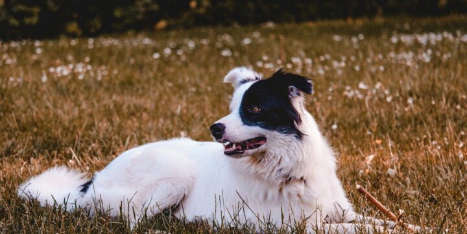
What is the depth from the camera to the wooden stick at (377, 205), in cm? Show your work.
Opposite edges: (356, 185), (397, 221)
Real size parallel to the image plane ≈ 33.0 cm
Apparent size = √((397 − 356)² + (221 − 185)²) = 55 px
Focal length ≈ 500 px
Depth = focal length × real size ÷ apparent size = 500 × 33.0 ÷ 55 = 300.0 cm
